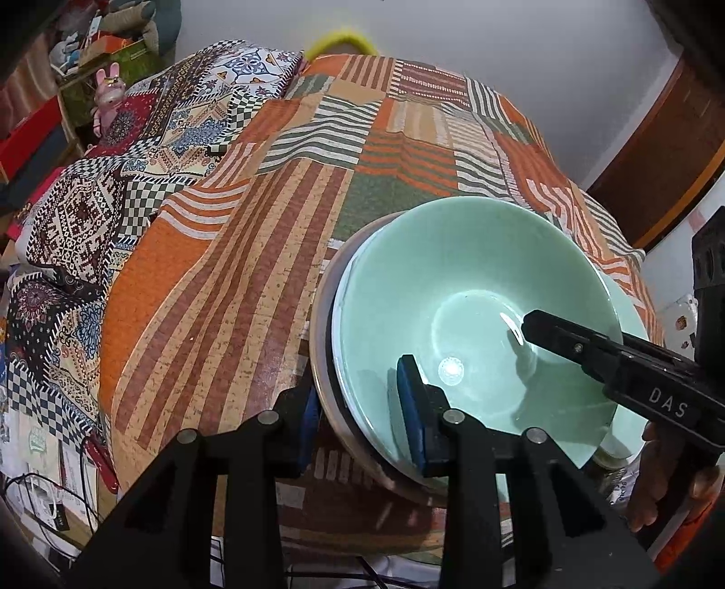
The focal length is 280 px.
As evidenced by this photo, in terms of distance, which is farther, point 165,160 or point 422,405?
point 165,160

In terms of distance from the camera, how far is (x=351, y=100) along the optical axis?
44.2 cm

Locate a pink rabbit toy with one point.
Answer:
[109,91]

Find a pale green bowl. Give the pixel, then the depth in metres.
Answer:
(476,272), 0.157 metres

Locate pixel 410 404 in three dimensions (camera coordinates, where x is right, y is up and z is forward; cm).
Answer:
(1.6, -3.8, 8.9)

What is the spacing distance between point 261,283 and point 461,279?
12.3cm

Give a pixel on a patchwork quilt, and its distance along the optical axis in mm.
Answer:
(227, 272), 192 mm

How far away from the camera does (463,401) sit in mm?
136

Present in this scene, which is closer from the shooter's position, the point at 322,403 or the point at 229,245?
the point at 322,403

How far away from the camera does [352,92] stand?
1.530ft

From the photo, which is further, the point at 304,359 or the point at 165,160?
the point at 165,160

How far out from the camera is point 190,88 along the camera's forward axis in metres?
0.40

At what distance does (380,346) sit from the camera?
4.89 inches

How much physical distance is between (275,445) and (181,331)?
145 mm

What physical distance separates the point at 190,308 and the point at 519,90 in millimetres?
1914

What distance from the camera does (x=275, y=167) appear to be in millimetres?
277

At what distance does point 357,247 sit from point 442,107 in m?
0.53

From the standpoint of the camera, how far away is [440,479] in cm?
7.9

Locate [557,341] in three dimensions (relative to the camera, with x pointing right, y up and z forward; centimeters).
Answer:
(9.9, -2.5, 11.6)

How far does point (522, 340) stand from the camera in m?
0.15
